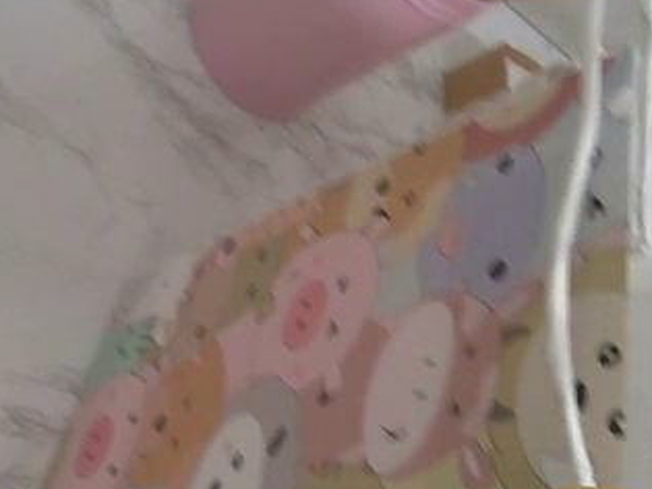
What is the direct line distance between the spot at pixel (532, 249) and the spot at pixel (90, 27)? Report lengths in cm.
30.9

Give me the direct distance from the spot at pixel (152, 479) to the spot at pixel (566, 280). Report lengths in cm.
16.8

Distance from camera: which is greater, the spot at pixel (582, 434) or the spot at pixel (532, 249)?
spot at pixel (532, 249)

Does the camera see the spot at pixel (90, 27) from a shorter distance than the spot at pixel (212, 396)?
Nope.

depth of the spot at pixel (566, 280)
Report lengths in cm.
20.1

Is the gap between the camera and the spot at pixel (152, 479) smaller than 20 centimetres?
Nope.

